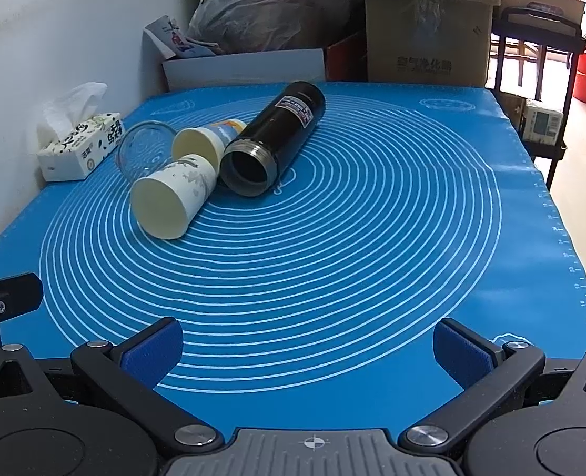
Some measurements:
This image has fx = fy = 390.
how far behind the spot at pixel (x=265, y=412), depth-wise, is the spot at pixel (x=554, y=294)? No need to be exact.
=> 4 centimeters
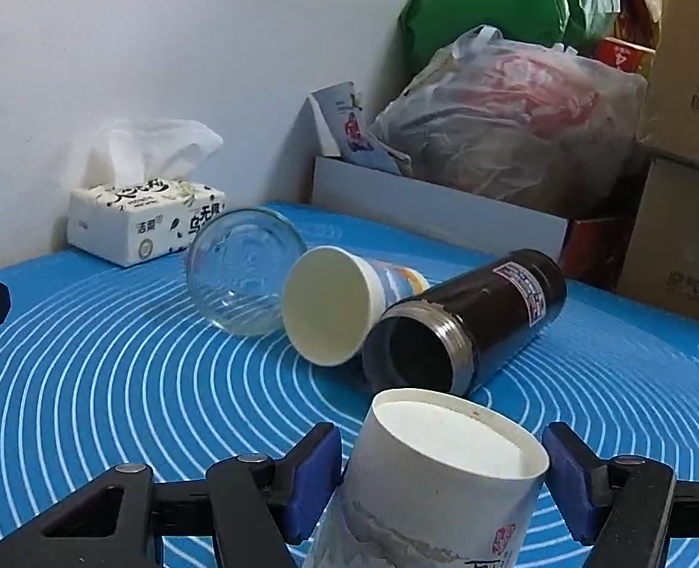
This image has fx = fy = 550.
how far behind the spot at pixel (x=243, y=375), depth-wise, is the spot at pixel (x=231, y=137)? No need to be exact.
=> 34 centimeters
